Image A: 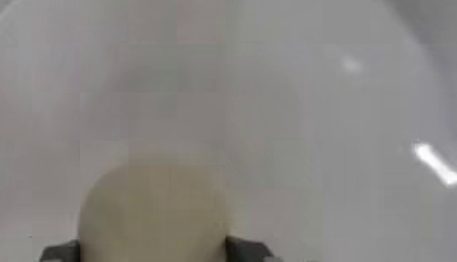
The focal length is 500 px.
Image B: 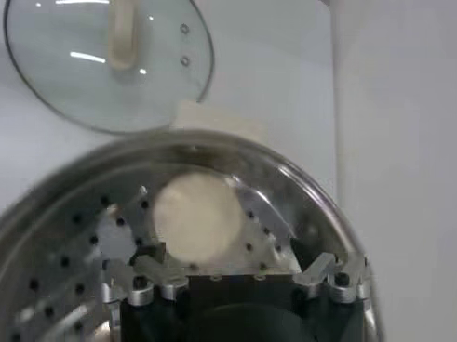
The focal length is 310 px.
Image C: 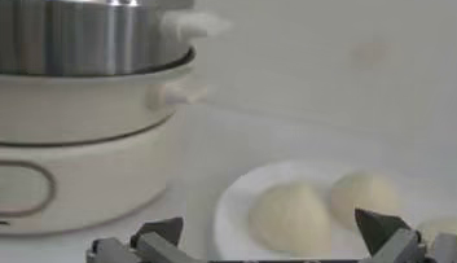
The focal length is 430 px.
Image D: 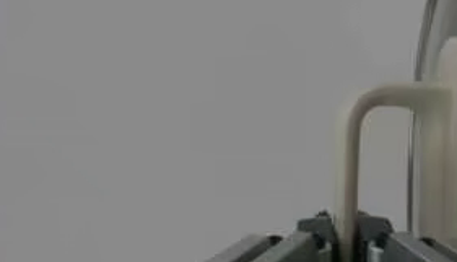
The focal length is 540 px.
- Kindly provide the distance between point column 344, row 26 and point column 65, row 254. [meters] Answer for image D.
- It's about 0.330 m.
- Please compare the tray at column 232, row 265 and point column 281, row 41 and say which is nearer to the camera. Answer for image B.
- The tray at column 232, row 265, by the look of it.
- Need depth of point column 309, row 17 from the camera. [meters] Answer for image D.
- Somewhere near 0.491 m.
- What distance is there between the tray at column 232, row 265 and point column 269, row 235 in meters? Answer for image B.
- Roughly 0.046 m.
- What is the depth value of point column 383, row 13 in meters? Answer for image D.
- 0.479 m from the camera.
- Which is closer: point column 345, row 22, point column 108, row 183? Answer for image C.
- Closer: point column 108, row 183
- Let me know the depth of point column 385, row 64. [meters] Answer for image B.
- It's about 0.512 m away.
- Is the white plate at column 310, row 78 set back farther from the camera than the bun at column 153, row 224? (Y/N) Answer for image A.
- Y
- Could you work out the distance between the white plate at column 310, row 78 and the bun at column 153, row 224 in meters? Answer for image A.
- Around 0.138 m.
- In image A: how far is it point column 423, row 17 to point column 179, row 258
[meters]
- Roughly 0.235 m in a straight line.
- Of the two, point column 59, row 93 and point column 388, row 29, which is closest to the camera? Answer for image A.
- Point column 59, row 93, I think.
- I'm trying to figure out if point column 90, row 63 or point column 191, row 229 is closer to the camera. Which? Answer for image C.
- Point column 90, row 63 is nearer the lens.
